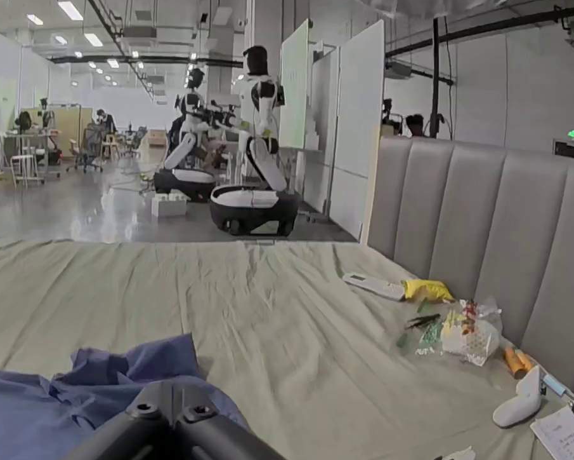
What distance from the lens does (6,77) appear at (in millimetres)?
5174

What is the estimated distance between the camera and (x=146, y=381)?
38.3 cm

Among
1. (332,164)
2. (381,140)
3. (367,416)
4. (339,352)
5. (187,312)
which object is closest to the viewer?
(367,416)

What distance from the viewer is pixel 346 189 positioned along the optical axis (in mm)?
3310

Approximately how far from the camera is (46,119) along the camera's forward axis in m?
5.320

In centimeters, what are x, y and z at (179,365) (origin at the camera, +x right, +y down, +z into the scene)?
(-13.0, 17.4, 42.3)

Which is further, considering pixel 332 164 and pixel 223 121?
pixel 332 164

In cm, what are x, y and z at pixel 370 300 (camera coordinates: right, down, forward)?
(17.9, 14.4, 74.9)

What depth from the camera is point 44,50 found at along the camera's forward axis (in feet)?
18.736

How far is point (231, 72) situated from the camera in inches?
276.19

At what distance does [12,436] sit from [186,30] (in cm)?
830.2

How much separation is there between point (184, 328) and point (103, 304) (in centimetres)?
16.5

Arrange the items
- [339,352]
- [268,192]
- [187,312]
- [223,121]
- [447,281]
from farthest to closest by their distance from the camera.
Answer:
[268,192] → [223,121] → [447,281] → [187,312] → [339,352]

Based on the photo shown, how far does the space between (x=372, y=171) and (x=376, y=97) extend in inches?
69.01

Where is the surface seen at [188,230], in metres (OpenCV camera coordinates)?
(-0.816, 0.008, 2.927)

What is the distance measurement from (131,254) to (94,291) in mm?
245

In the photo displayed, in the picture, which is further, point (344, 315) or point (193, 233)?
point (193, 233)

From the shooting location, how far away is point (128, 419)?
76 millimetres

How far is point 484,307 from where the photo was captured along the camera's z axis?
2.156ft

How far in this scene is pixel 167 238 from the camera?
8.835 ft

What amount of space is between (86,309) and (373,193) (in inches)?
35.30

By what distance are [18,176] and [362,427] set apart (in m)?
5.782

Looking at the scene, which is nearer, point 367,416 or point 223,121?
point 367,416
